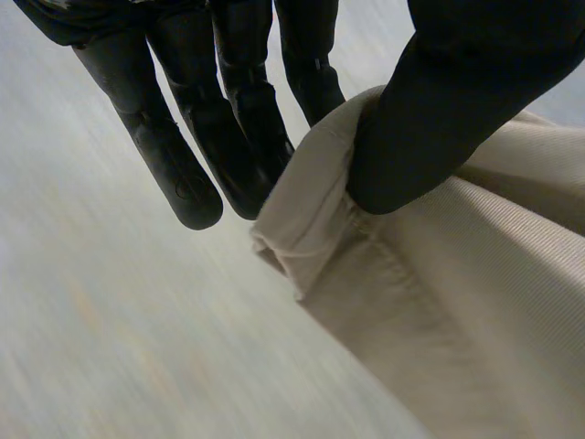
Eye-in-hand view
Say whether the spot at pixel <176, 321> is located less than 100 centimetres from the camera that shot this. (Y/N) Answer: Y
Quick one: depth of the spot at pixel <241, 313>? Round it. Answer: 57 centimetres from the camera.
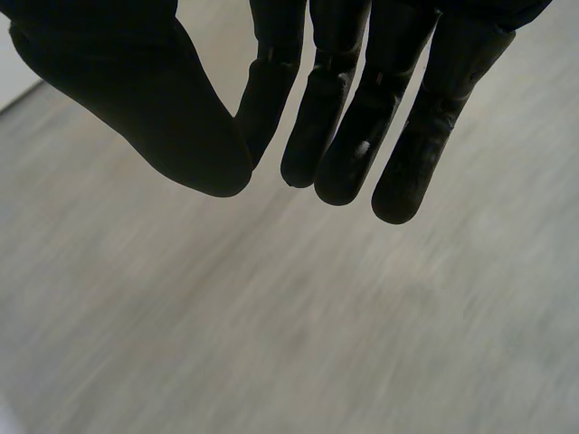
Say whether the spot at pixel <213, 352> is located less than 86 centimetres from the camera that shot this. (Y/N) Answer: Y
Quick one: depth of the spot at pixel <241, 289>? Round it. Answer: 59 centimetres from the camera.
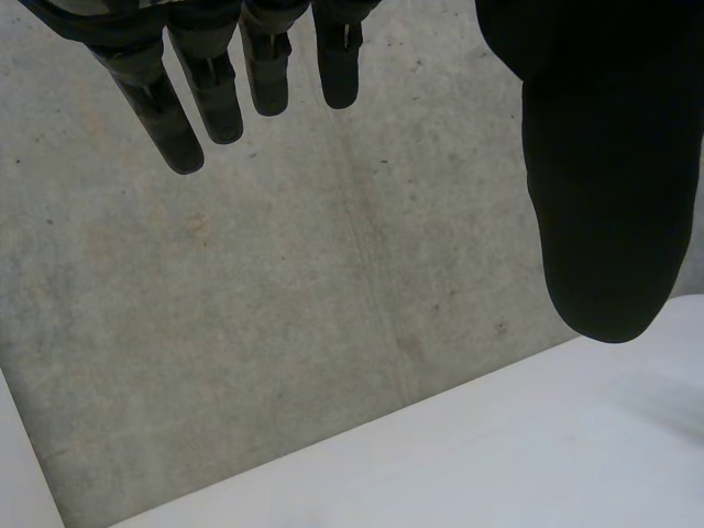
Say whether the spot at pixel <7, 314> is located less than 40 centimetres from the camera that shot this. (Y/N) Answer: N
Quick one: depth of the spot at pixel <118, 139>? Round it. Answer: 64 centimetres from the camera.
